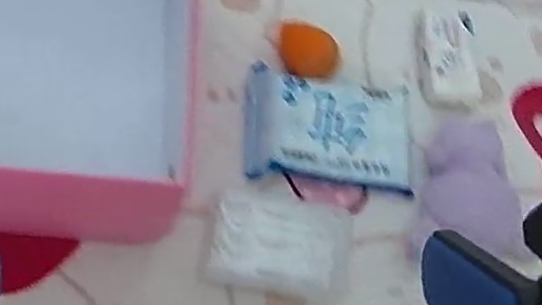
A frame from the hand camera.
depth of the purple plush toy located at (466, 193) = 44.3 cm
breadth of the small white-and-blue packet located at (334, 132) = 7.1 cm
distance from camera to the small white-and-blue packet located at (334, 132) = 46.8 cm
